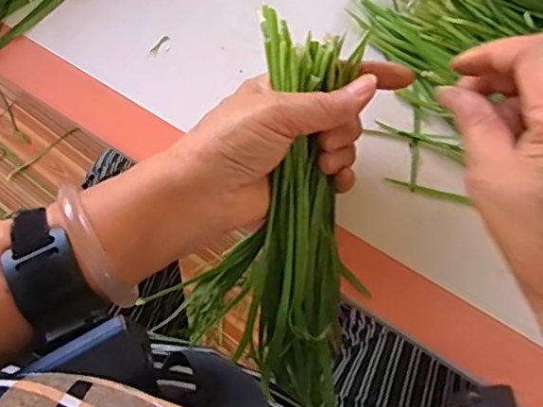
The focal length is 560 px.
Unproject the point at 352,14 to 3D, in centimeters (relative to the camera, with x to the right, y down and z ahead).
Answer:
(5.7, -13.8, 40.9)

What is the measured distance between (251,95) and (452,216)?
14.9 cm

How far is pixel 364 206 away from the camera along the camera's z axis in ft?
1.260

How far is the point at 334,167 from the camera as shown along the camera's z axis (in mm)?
329

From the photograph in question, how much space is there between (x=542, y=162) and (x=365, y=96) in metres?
0.087

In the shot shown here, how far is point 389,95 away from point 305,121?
0.112 meters

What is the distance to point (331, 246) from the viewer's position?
13.93 inches

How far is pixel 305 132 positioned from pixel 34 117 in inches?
37.44

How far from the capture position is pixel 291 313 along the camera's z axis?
1.140ft

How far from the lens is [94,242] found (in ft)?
0.927

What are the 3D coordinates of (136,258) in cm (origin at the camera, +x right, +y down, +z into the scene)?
(-7.2, 2.8, 29.2)

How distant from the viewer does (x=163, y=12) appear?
0.389 meters

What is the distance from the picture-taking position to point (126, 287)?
30.7cm

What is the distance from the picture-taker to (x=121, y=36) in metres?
0.377

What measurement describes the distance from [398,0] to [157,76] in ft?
0.589

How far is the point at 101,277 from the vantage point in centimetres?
29.2

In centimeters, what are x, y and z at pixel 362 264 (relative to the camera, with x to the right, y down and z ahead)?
(5.4, 3.7, 39.4)

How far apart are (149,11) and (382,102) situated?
6.91 inches
